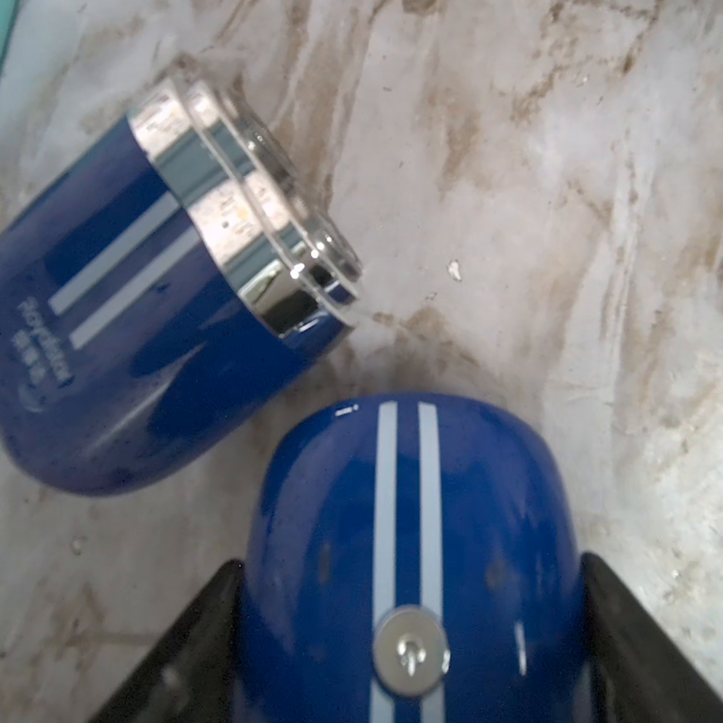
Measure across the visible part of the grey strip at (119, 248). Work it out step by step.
True size ≈ 2.7 cm
Opposite edges: (52, 311), (174, 198)
Apparent size = √((174 − 52)² + (311 − 198)²) = 166 px
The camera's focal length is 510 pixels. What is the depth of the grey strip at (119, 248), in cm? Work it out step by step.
Depth = focal length × true size / apparent size = 510 × 2.7 / 166 = 8.3 cm
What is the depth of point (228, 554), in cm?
11.0
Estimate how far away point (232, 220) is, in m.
0.08
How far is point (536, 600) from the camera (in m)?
0.07
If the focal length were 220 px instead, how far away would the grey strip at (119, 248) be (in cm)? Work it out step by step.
Depth = focal length × true size / apparent size = 220 × 2.7 / 166 = 3.6 cm
